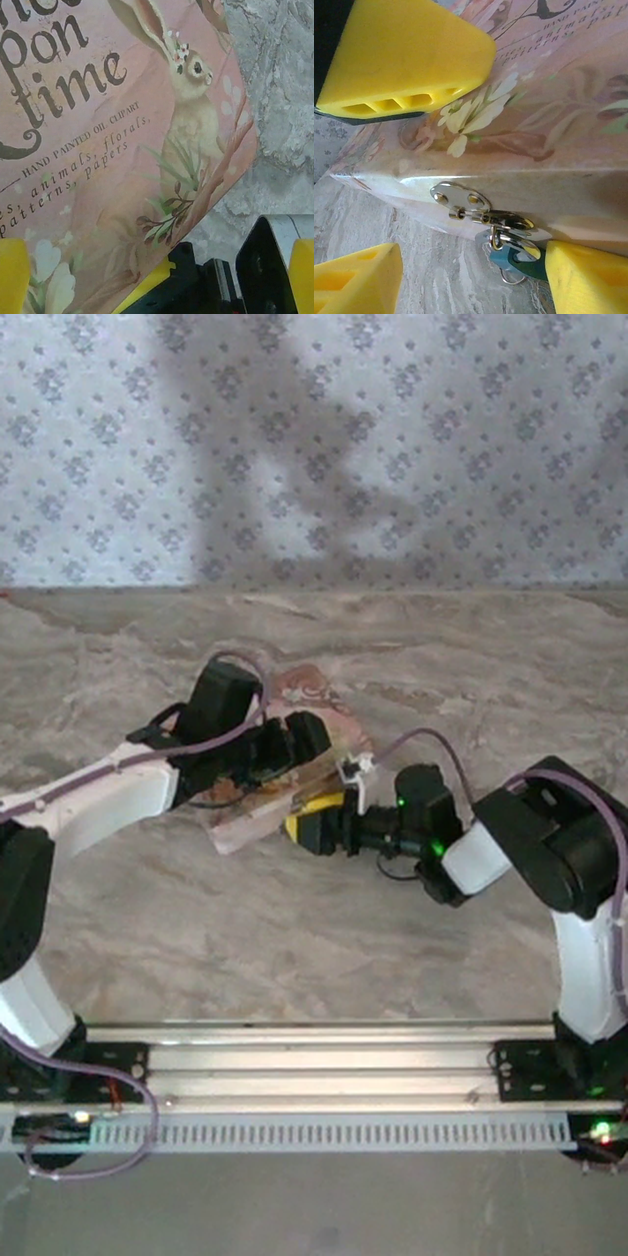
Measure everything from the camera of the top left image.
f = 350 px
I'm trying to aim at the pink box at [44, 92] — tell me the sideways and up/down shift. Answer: 0.033 m left and 0.038 m up.
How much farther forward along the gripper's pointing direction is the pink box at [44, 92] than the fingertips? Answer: Roughly 0.025 m.
